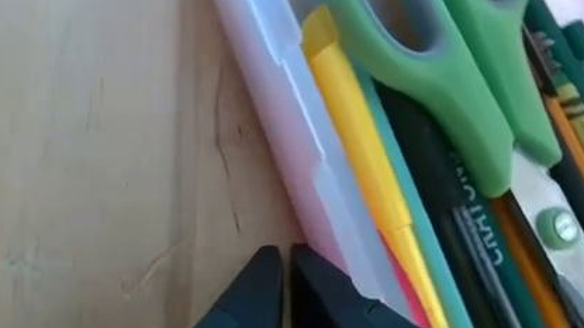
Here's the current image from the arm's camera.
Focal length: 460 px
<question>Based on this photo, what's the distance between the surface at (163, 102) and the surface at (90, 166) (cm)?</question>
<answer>2.5 cm</answer>
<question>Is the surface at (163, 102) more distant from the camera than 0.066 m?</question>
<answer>yep</answer>
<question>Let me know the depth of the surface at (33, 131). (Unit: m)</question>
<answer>0.102 m</answer>
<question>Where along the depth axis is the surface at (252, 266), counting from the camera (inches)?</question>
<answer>3.5 in</answer>
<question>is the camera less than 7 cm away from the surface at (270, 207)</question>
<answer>nope</answer>
